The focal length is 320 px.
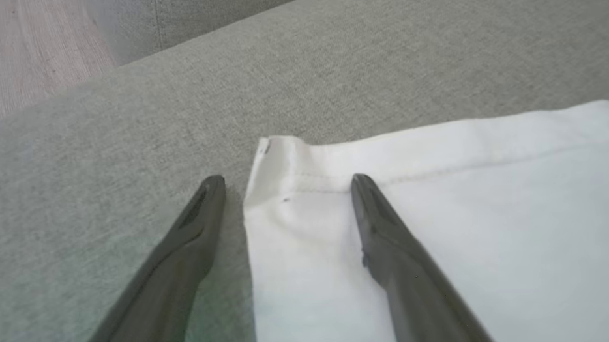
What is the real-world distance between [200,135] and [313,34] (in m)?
0.087

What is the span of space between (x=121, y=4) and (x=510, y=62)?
288 millimetres

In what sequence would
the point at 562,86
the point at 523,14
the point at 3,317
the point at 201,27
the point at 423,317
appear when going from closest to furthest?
the point at 423,317 → the point at 3,317 → the point at 562,86 → the point at 523,14 → the point at 201,27

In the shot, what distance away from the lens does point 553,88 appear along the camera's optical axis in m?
0.127

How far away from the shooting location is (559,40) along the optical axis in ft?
0.468

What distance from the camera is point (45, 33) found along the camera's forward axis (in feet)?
1.988

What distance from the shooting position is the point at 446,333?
61 millimetres

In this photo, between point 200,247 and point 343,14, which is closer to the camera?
point 200,247

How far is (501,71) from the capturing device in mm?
130

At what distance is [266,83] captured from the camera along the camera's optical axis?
13.7cm

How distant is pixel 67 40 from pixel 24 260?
70.3 centimetres

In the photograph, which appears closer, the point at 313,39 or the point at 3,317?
the point at 3,317

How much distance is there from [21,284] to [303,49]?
0.145 metres

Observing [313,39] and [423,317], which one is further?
[313,39]

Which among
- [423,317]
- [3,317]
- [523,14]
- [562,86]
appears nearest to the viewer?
[423,317]

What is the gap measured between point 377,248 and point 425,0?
154mm

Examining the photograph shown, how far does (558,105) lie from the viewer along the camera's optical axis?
123 millimetres

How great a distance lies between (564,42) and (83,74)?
69.5 cm

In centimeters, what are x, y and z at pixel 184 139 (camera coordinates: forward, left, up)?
(11.5, 4.4, 1.2)

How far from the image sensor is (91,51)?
59.3 cm

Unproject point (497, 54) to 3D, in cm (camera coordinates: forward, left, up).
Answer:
(13.7, -8.2, 5.0)

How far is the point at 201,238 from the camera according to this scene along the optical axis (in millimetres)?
79

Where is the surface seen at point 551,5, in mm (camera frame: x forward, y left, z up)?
(157, -123, 82)
